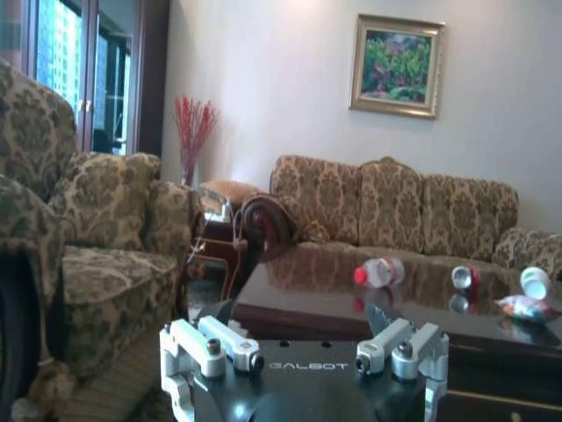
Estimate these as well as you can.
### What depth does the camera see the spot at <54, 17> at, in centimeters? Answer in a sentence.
The spot at <54, 17> is at a depth of 257.9 centimeters.

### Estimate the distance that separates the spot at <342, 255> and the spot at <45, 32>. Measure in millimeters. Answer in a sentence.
The real-world distance between the spot at <342, 255> and the spot at <45, 32> is approximately 3075 millimeters.

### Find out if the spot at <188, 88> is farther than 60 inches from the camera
Yes.

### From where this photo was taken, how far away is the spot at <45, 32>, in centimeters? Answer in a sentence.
Relative to the camera, the spot at <45, 32> sits at a depth of 257.4 centimeters.

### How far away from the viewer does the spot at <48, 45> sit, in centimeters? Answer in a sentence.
The distance between the lens and the spot at <48, 45> is 258.1 centimeters.

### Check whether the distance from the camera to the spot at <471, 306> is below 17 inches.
No.

